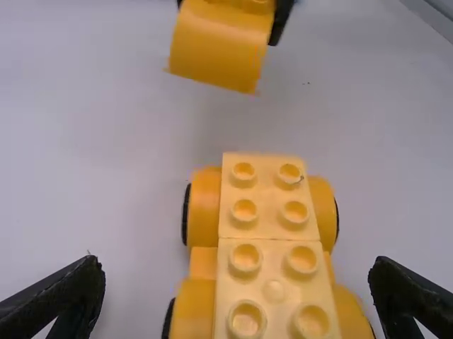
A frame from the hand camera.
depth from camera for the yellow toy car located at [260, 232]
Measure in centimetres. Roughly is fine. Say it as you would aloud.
Nine centimetres
